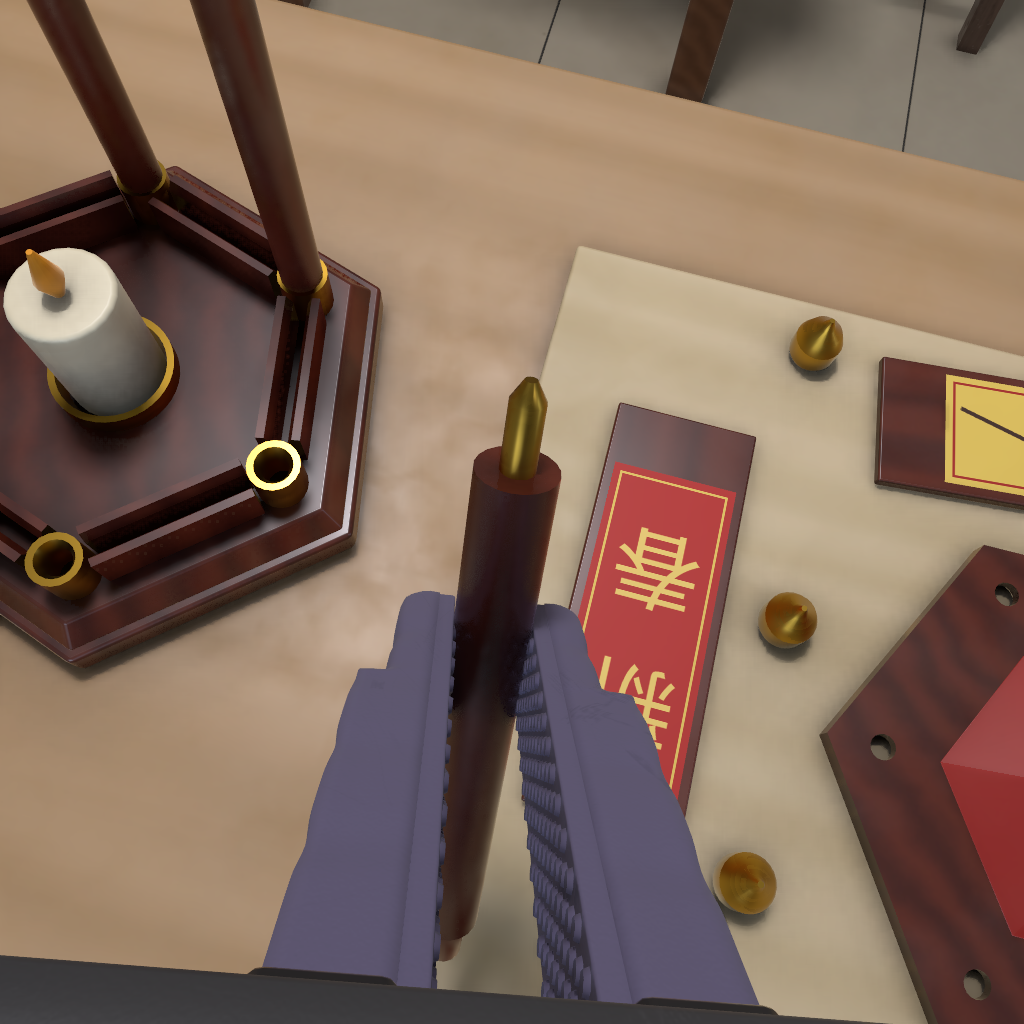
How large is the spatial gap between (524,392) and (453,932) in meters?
0.153

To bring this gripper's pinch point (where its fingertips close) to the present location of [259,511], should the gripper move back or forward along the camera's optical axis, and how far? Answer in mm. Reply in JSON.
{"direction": "forward", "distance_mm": 131}

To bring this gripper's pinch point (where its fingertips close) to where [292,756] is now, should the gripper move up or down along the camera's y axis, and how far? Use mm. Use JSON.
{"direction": "down", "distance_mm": 57}

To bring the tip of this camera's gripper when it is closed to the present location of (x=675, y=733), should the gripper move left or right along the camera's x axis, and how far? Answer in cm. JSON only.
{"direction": "right", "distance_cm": 6.3}

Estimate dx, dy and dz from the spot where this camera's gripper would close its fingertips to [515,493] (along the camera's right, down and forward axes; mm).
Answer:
(6, -33, -44)

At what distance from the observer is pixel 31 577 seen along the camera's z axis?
1.021ft

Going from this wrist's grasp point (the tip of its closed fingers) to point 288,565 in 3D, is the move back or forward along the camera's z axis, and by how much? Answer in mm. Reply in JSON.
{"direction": "forward", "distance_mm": 141}

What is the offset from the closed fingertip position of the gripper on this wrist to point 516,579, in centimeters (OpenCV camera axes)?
(0.7, -1.8, -3.3)

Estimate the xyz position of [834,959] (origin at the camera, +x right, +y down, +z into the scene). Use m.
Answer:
(0.107, 0.149, 0.313)

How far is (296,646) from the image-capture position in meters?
0.350

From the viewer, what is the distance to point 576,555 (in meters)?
0.356

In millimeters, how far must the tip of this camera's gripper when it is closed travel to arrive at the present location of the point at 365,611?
157

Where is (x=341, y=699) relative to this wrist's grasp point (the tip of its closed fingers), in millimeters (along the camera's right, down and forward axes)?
(-57, 38, 138)

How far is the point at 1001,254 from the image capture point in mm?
423

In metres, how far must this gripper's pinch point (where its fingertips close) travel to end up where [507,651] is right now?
0.023

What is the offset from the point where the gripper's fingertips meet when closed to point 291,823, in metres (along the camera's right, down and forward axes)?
(-0.071, 0.079, 0.123)

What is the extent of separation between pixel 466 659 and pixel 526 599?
0.76 inches

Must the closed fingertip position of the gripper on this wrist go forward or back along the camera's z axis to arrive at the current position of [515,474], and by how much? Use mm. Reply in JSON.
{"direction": "back", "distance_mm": 41}

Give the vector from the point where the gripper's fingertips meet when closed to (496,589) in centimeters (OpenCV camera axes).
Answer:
(0.3, -1.6, -3.2)
